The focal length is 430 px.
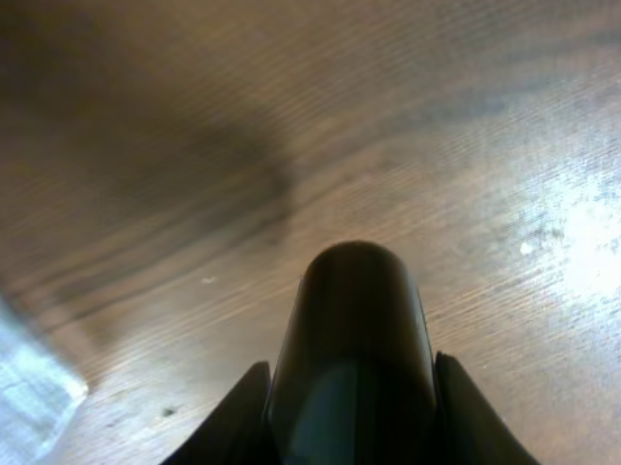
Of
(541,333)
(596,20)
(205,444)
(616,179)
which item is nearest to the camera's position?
(205,444)

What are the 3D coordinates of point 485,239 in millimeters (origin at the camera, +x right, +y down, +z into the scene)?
(71, 3, 168)

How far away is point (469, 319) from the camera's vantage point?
0.185 meters

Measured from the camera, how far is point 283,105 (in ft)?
0.484

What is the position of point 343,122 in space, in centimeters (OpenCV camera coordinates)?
(1.2, -3.9, 15.0)

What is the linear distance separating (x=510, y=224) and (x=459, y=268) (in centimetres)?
2.7

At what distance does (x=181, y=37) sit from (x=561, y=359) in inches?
8.27

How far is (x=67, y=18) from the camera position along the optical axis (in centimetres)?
13.8

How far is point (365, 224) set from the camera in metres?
0.166

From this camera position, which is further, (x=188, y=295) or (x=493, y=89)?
(x=188, y=295)

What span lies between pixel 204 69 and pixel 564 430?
9.51 inches

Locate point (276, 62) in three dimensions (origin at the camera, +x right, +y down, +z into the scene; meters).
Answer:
(-0.011, -0.057, 0.142)

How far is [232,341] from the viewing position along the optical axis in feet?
0.630

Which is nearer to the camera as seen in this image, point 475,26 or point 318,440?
point 318,440

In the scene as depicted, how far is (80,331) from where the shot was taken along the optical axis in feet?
0.628

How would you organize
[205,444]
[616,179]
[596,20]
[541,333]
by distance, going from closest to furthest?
1. [205,444]
2. [596,20]
3. [616,179]
4. [541,333]

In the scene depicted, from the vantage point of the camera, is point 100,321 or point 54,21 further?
point 100,321

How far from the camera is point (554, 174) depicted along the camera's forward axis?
15.5 cm

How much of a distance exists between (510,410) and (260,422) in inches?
7.09

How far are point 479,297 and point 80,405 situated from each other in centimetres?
19.5

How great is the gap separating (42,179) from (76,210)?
16 mm

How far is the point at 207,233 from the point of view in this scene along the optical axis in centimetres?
17.0

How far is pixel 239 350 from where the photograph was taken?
195mm
